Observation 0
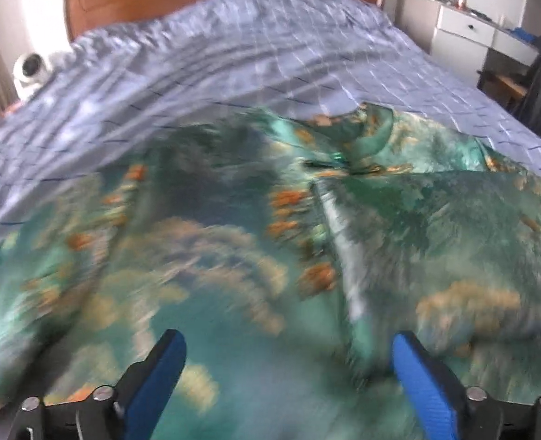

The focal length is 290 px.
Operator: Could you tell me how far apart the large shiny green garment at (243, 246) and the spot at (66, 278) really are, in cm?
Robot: 13.6
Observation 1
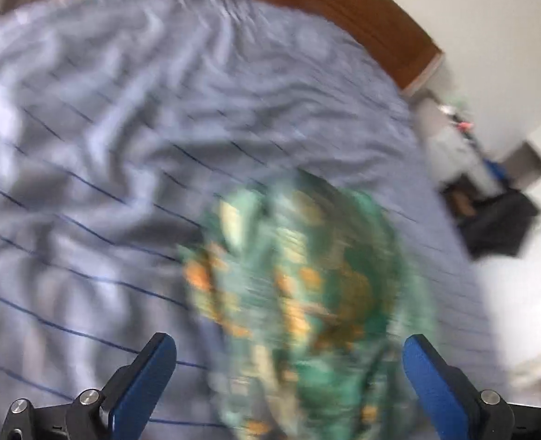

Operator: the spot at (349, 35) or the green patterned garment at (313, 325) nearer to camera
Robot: green patterned garment at (313, 325)
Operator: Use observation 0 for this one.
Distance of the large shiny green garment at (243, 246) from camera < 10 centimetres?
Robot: Nope.
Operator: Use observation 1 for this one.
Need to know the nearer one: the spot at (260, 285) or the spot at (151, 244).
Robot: spot at (260, 285)
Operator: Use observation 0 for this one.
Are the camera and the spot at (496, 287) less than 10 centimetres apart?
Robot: Nope.
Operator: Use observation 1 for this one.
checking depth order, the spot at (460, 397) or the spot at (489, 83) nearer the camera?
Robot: spot at (460, 397)
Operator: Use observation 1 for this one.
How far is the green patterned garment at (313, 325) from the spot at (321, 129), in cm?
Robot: 58.7
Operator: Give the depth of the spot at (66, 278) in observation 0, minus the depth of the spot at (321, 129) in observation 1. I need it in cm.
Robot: -52.5
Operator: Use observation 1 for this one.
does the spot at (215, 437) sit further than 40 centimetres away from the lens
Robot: Nope.
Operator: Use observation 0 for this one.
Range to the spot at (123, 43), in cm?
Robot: 96.9
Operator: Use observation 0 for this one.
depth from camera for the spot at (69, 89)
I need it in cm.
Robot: 66.2
